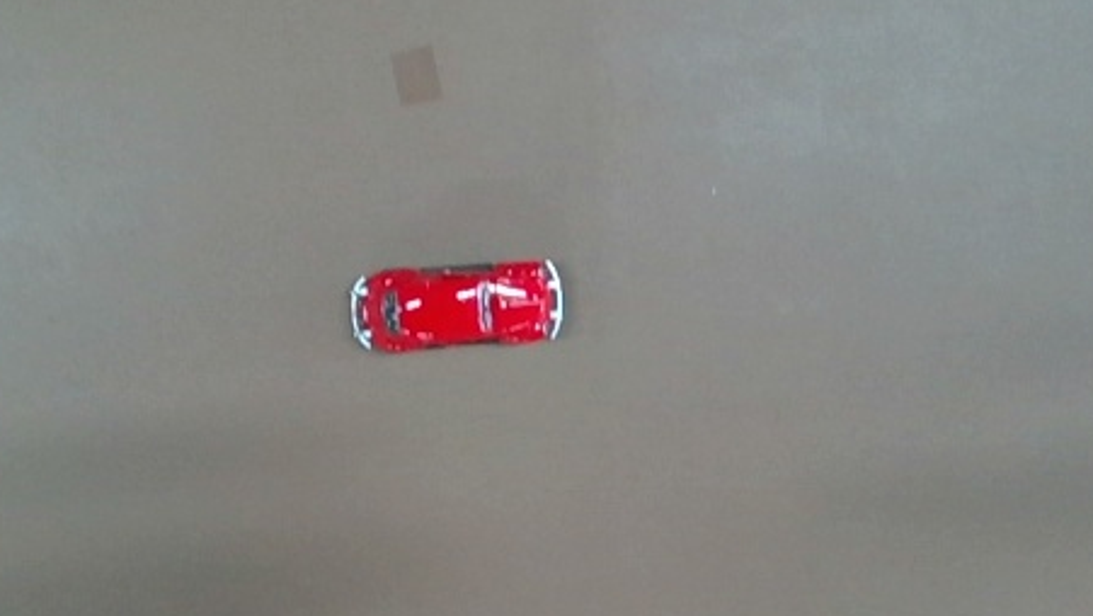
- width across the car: 4.1 cm
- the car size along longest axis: 11.8 cm
